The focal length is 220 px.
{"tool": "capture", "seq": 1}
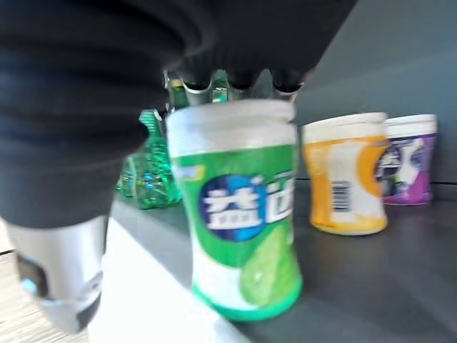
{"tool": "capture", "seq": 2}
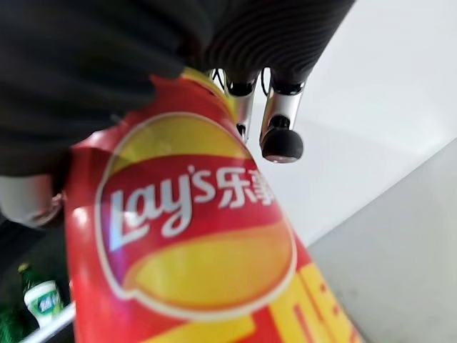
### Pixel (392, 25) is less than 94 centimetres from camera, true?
yes

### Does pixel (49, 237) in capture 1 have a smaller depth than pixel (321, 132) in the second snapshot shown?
yes

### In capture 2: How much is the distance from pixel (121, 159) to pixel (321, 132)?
56.6 centimetres

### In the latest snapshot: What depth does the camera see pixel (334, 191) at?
61.0 centimetres

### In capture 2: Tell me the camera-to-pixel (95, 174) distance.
6.8 centimetres

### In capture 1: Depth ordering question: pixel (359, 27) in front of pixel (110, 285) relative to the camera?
no

